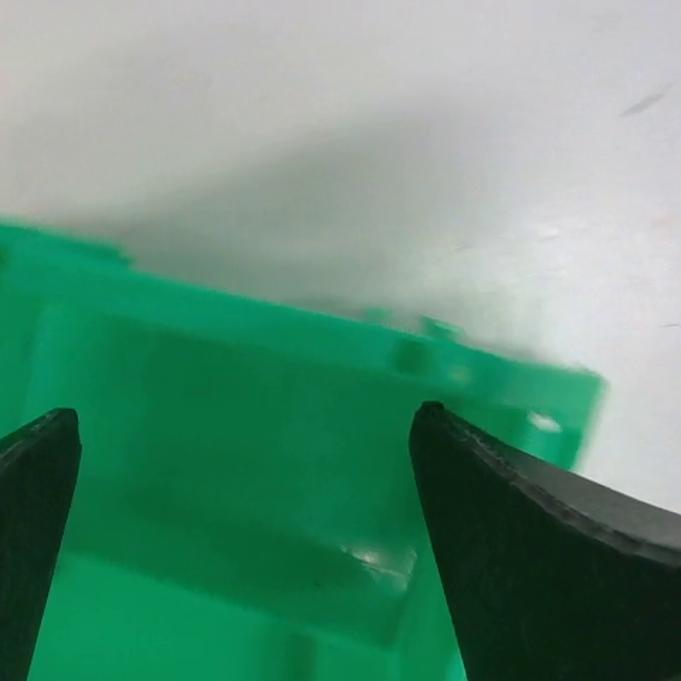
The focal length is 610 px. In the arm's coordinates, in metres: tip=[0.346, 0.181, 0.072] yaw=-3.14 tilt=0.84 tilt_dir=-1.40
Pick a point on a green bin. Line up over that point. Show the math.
Green bin: pixel (214, 427)
Going straight down, the gripper lands at: (276, 389)
Error right in the picture ≈ -0.022 m
Error up in the picture ≈ -0.014 m
Picture right, in the arm's axes = (cos(yaw), sin(yaw)) = (cos(-3.14), sin(-3.14)) = (-1.000, -0.002)
Picture up, in the arm's axes = (-sin(yaw), cos(yaw)) = (0.002, -1.000)
Move = error right · picture right + error up · picture up = -0.022 · (-1.000, -0.002) + (-0.014) · (0.002, -1.000) = (0.022, 0.014) m
Target = tip + move = (0.346, 0.181) + (0.022, 0.014) = (0.368, 0.195) m
Length of the move = √(0.022² + 0.014²) = 0.026 m
Lined up already (within 0.02 m)? 0.026 ≥ 0.02, so no
